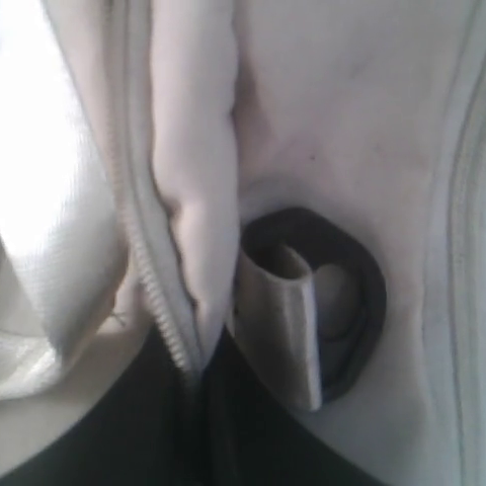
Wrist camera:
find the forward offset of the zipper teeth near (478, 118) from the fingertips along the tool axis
2.8 centimeters
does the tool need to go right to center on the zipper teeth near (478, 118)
Yes
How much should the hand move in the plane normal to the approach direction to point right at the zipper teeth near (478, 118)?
Right by 7.5 centimeters, up by 5.2 centimeters
